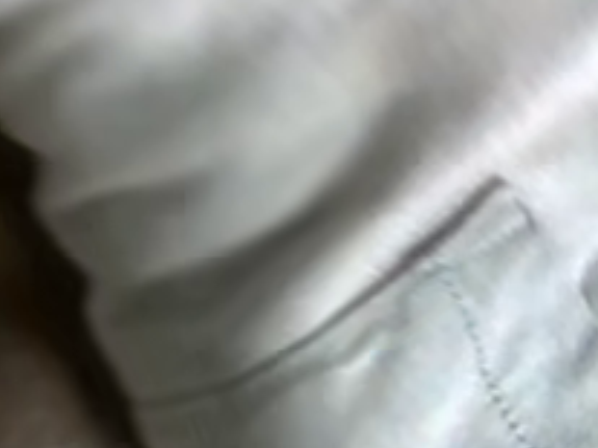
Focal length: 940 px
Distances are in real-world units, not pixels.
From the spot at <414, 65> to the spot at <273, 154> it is 2.0 centimeters.
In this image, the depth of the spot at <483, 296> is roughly 11.6 centimeters.
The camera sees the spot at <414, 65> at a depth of 11.3 centimeters.
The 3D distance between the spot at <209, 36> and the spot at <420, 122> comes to 2.7 centimeters.
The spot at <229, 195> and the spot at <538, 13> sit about 4.3 centimeters from each other.
